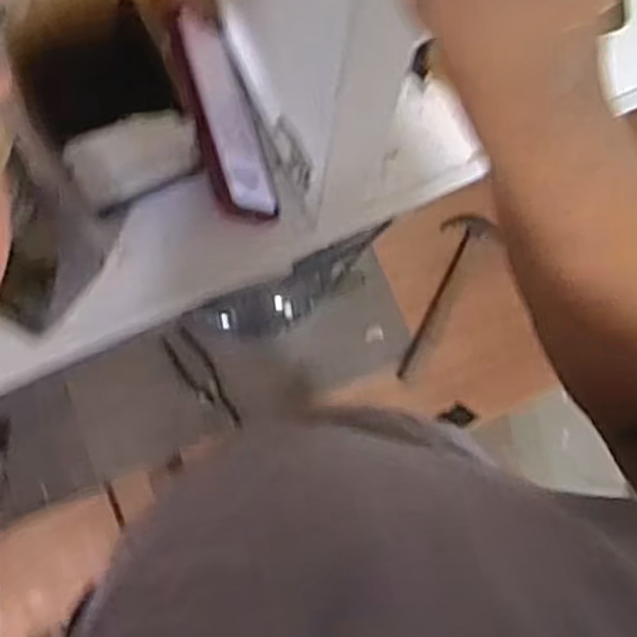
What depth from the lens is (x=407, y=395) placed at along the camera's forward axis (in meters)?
1.460

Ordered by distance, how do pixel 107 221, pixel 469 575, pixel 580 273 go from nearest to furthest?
pixel 469 575 < pixel 580 273 < pixel 107 221

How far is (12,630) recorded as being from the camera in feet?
4.485

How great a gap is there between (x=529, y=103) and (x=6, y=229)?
20.4 cm

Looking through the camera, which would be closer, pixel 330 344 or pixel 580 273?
pixel 580 273

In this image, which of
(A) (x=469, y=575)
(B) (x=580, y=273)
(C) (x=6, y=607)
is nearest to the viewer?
(A) (x=469, y=575)

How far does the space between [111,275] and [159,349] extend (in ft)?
2.521

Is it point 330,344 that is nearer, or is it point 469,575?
point 469,575

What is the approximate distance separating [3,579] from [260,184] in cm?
101.2

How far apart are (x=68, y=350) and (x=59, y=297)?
0.044 m

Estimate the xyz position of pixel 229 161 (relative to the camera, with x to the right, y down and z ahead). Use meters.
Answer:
(-0.064, -0.113, 0.615)

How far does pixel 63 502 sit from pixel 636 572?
127.1 cm

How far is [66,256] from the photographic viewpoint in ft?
2.135

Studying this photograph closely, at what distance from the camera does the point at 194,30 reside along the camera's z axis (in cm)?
62.8

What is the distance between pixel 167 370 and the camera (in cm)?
142.6

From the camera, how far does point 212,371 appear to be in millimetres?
1434

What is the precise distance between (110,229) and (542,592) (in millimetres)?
472

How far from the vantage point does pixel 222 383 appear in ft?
4.715

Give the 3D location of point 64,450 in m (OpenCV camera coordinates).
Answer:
(-0.420, 0.217, 1.412)

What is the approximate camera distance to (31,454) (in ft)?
4.594

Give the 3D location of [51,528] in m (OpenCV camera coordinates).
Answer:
(-0.439, 0.345, 1.410)

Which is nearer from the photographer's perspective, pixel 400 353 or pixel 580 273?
pixel 580 273

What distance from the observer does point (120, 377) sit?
1.418 metres
